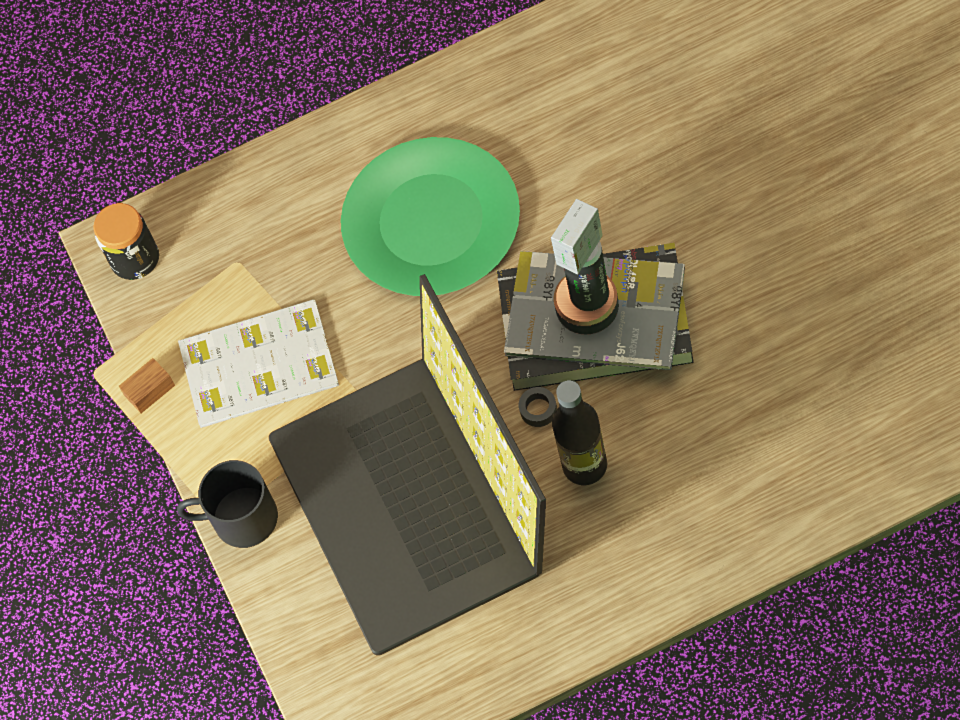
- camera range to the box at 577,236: 3.3 m.
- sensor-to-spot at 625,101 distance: 3.7 m.
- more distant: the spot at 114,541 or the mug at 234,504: The spot at 114,541.
